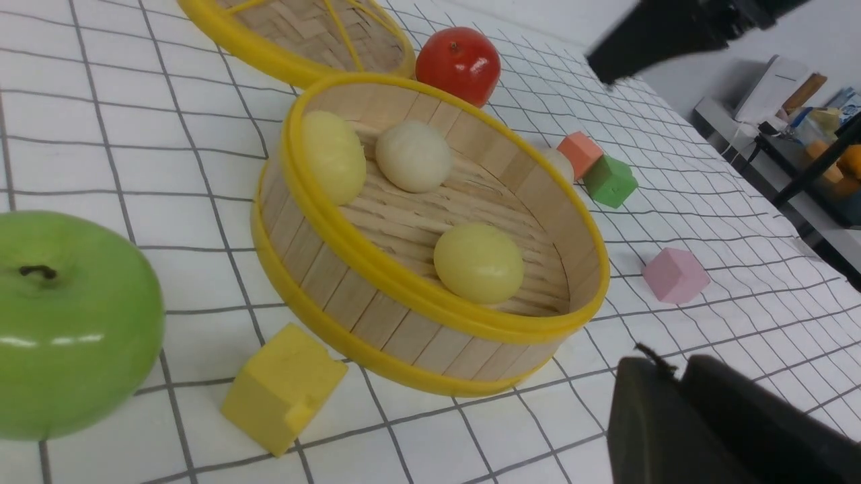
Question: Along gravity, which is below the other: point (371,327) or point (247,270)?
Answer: point (247,270)

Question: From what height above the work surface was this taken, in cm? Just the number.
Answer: 24.5

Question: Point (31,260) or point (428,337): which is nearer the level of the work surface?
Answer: point (428,337)

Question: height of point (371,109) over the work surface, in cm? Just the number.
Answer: 3.9

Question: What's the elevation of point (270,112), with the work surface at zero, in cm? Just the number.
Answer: 0.0

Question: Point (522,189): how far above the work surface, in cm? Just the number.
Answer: 3.4

